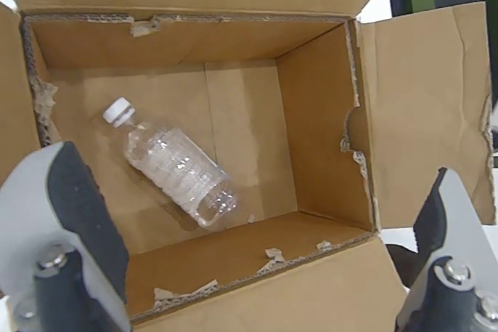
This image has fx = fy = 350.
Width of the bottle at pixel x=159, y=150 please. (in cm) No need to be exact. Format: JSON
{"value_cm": 7}
